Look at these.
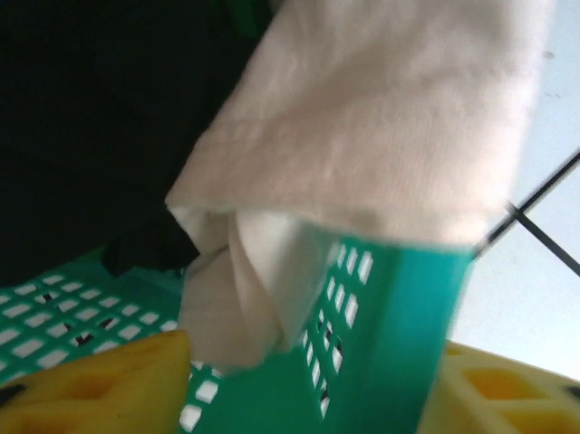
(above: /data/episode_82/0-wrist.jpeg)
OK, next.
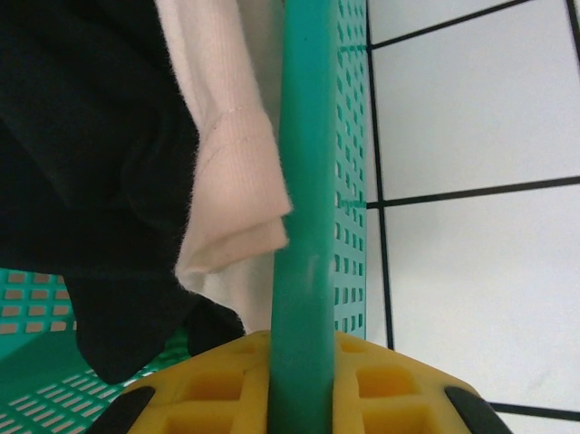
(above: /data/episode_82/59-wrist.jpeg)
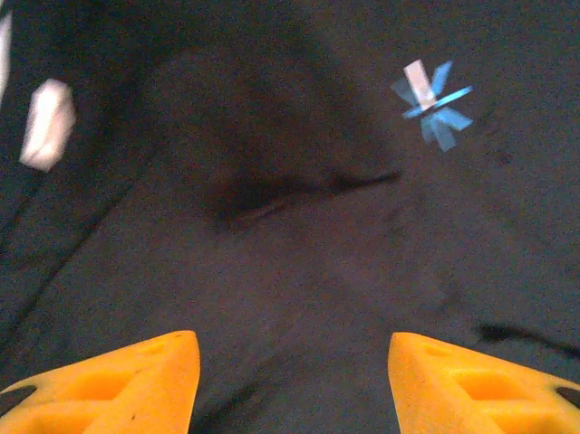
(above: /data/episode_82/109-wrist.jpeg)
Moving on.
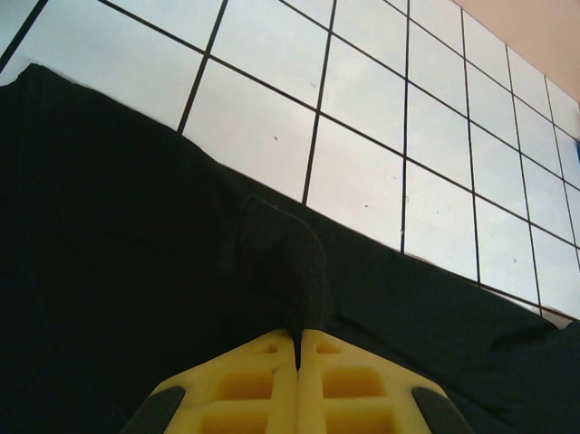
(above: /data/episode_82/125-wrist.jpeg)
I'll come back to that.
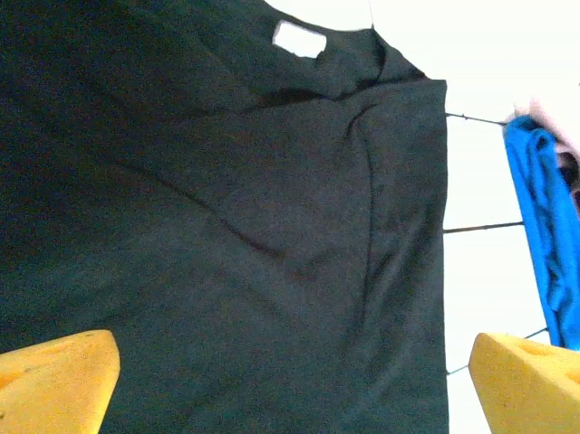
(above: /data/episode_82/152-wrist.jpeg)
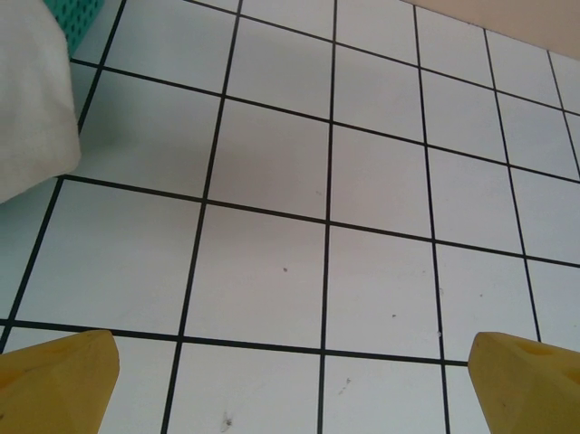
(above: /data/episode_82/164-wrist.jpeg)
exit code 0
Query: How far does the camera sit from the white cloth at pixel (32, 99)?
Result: 160 millimeters
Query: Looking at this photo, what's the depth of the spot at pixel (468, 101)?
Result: 391 millimeters
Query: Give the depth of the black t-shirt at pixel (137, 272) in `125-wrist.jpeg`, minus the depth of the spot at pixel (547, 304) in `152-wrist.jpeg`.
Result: -141 millimeters
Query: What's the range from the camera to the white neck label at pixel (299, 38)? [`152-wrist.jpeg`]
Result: 229 millimeters
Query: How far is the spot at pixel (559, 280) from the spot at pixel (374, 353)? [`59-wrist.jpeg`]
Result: 129 millimeters
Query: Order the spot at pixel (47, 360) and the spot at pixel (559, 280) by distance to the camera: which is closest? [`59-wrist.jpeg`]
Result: The spot at pixel (559, 280)
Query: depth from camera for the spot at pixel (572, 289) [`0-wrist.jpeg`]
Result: 155 millimeters
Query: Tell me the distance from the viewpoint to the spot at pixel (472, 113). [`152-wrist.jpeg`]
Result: 325 millimeters
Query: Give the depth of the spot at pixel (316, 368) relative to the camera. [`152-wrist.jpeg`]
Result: 195 millimeters
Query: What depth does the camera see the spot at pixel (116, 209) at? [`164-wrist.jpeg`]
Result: 252 millimeters
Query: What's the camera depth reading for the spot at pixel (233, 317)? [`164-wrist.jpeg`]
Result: 247 millimeters
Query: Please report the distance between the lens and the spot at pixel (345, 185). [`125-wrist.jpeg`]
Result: 294 millimeters
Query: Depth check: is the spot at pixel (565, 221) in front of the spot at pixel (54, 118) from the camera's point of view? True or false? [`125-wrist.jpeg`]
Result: False
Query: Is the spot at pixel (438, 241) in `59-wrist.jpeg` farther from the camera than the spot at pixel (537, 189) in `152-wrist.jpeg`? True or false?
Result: False
